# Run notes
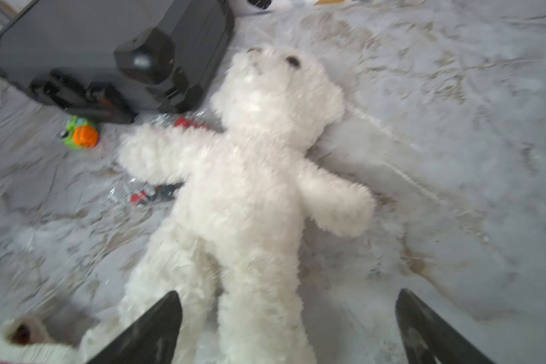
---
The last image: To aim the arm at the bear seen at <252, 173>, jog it 2.7 centimeters left and 1.2 centimeters up.
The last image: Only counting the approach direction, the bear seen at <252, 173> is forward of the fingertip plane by 9.4 centimeters.
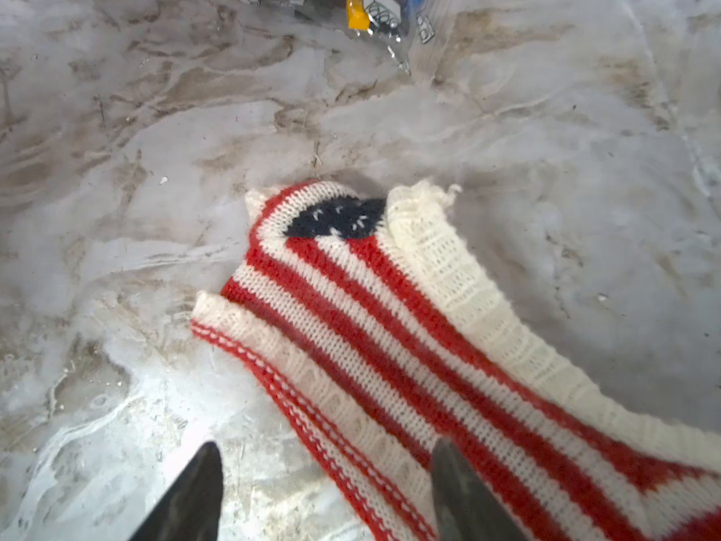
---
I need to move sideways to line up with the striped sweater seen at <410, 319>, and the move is 2.9 centimeters right.
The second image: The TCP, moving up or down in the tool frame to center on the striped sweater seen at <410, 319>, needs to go 0.9 centimeters up.
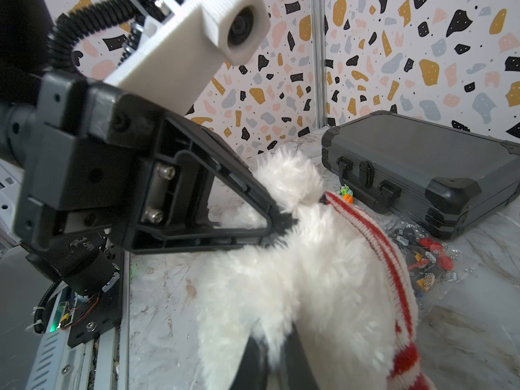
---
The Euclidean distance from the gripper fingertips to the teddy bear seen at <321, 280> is 2.8 centimeters.
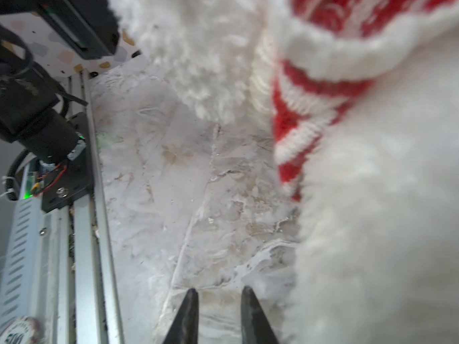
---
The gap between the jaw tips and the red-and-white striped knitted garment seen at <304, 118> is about 7.5 centimeters.
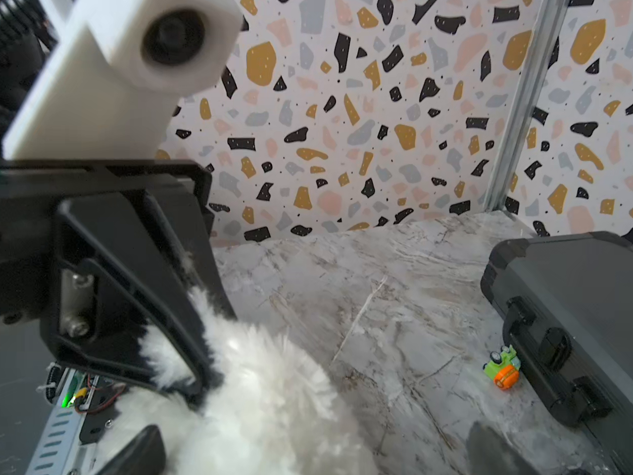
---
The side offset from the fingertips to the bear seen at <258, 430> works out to 1.3 centimeters left.
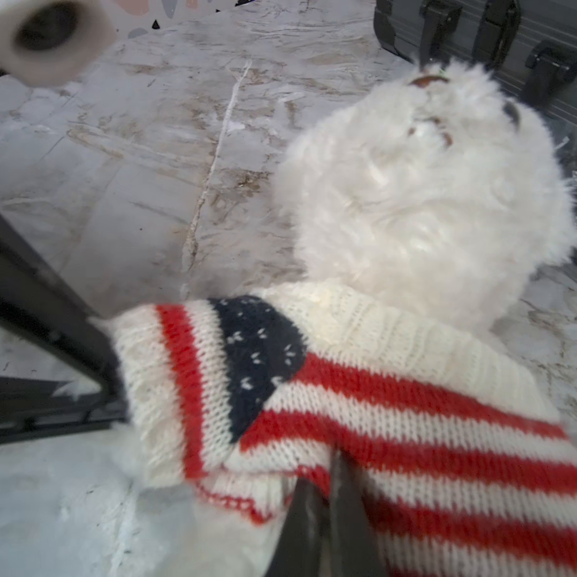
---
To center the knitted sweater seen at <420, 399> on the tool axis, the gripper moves 2.9 centimeters right and 1.6 centimeters up.
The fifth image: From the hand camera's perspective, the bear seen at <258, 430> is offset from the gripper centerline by 1.1 centimeters up.
